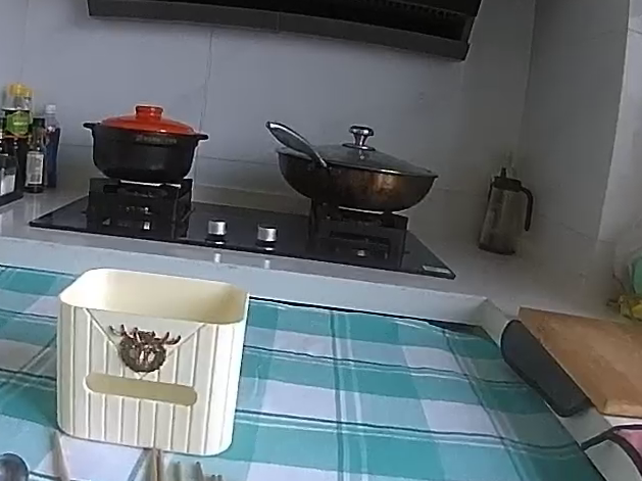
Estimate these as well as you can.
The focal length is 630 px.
Hey, how wide's the cream utensil holder at pixel x=148, y=351? Roughly is fine. 16 centimetres
How much is the distance from the cream utensil holder at pixel x=148, y=351 to the wooden board at pixel x=625, y=366? Roughly is fine. 54 centimetres
